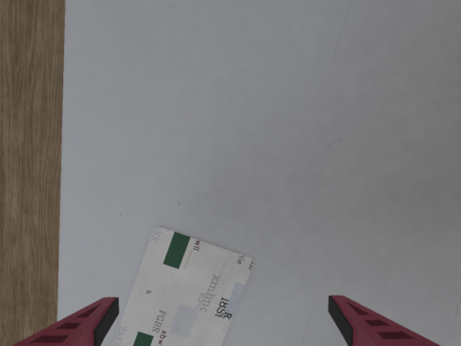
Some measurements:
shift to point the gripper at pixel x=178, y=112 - 0.022 metres left, 0.071 metres up
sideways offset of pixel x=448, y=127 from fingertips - 0.113 metres right
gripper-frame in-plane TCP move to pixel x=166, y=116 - 0.028 metres left, 0.070 metres up
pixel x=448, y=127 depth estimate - 0.170 metres
